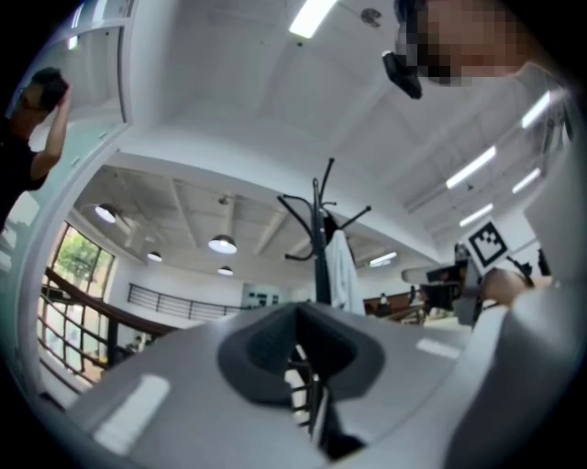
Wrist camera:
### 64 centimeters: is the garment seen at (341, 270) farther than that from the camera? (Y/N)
N

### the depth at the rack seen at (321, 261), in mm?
433 millimeters, roughly.

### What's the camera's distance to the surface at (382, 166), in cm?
Roughly 251.7 centimeters from the viewpoint.

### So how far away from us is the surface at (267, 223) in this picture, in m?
It's about 4.415 meters away.

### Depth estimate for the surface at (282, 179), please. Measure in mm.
Close to 1362 millimeters.

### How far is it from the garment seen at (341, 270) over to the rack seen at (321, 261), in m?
About 0.127 meters apart.

